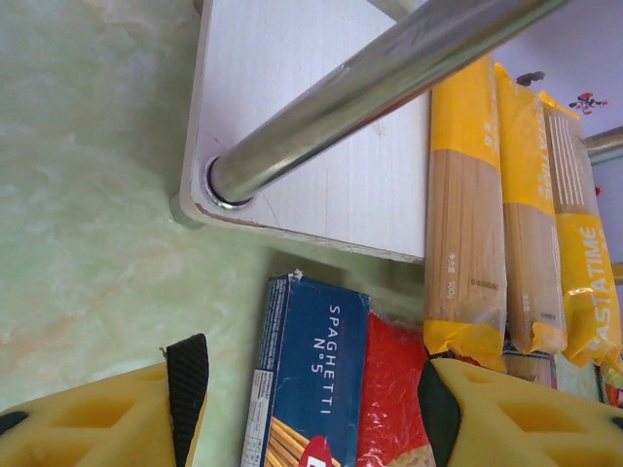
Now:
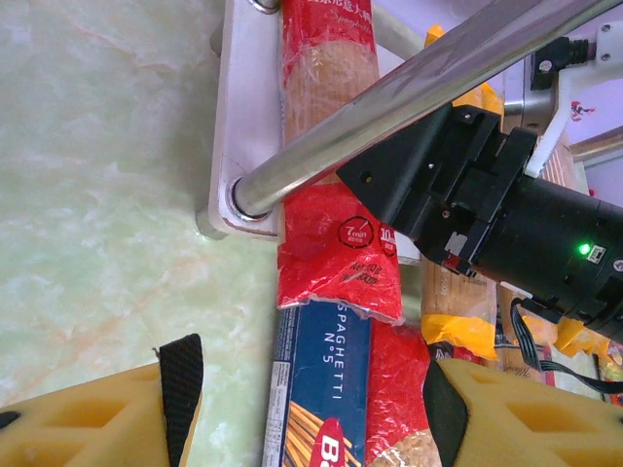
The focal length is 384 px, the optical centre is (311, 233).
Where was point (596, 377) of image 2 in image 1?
[596, 383]
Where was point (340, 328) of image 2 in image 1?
[331, 333]
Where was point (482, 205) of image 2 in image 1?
moved
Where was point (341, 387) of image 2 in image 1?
[330, 401]
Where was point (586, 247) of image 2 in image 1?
moved
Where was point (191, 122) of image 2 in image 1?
[167, 91]
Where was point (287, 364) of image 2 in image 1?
[270, 373]
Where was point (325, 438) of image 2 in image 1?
[311, 459]
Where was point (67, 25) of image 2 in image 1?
out of view
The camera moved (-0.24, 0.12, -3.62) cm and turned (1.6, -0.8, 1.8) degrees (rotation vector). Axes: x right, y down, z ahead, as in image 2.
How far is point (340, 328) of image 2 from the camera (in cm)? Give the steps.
Match in image 1: (331, 333)
Lens distortion: small
With the camera's turn undone = (331, 333) rotated by (-1.6, 0.8, -1.8) degrees = (340, 344)
Disparity in y = 344 - 328 = 16 px
Pixels from centre = 344 - 233 = 111 px
Depth = (focal length * move down - pixels from centre * move ahead) / disparity = (384 * 0.12 - 111 * (-3.62)) / 16 = (46.08 - (-401.82)) / 16 = 447.9 / 16 = 28.0 cm
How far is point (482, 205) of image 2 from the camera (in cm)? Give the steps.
Match in image 1: it moved, so can't triangulate
Estimated depth: about 16.2 cm
